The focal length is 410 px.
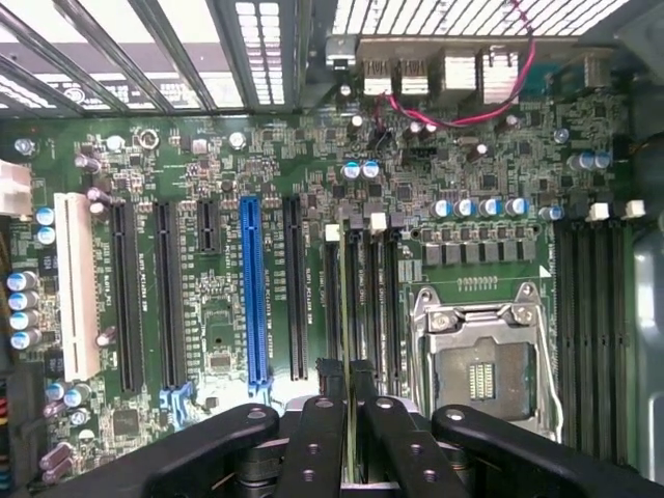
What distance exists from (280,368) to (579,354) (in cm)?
16.2

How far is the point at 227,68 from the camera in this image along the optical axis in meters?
0.154

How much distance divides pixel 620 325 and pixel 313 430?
207 mm

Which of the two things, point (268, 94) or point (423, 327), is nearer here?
point (268, 94)

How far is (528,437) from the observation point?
0.091 meters

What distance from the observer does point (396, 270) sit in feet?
0.690

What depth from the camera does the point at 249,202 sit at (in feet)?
0.656

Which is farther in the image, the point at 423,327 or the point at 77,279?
the point at 423,327

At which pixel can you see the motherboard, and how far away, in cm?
(206, 260), 20.4 cm

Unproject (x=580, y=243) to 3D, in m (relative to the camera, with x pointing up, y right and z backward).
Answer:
(0.006, 0.134, -0.218)

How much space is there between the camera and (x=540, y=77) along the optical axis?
20.9cm

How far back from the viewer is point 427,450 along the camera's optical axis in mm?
83

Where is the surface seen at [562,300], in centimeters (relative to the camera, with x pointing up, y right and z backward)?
(-2.5, 12.5, -21.8)

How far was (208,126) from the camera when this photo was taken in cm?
20.3

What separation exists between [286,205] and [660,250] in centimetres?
19.7

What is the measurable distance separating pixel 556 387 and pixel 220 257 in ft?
0.634

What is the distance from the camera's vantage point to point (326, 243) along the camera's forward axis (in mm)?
207

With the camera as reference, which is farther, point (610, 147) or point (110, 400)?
point (610, 147)

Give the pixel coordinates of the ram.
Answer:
(344, 311)
